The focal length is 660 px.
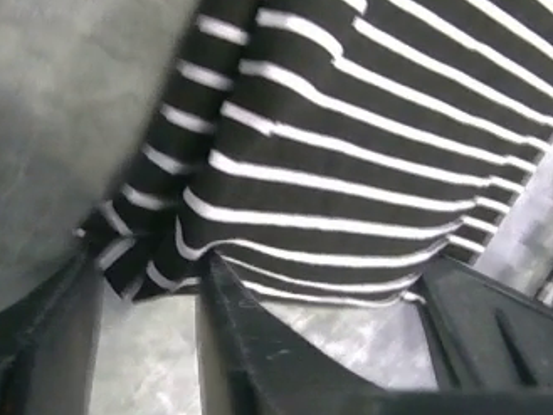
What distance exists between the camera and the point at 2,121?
112 mm

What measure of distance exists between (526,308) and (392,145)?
0.433 feet

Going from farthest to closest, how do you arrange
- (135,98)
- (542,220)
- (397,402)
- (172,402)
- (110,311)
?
(542,220), (172,402), (110,311), (135,98), (397,402)

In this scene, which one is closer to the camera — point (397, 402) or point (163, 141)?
point (397, 402)

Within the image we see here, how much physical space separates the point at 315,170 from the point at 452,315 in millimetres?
137

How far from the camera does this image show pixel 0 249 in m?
0.127

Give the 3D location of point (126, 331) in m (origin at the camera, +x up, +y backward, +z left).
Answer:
(-0.033, -0.173, 0.040)

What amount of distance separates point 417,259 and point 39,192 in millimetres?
151

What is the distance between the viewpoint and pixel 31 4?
10.5cm

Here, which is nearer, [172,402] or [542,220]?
[172,402]

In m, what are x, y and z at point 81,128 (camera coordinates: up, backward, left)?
(0.016, -0.126, 0.039)

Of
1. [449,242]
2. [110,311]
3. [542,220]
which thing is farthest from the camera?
[542,220]

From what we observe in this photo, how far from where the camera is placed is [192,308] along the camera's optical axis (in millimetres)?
191

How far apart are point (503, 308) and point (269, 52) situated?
0.623ft

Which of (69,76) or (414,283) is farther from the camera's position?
(414,283)

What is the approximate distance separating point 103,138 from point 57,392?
56mm

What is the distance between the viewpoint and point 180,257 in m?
0.154

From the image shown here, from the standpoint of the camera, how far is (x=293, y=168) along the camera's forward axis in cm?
16.0

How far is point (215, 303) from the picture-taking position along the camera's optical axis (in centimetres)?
10.9

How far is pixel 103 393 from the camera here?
0.180 meters

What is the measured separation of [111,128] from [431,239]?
13.8 centimetres

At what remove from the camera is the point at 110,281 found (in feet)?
0.507

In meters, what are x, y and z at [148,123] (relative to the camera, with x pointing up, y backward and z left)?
(0.018, -0.139, 0.028)
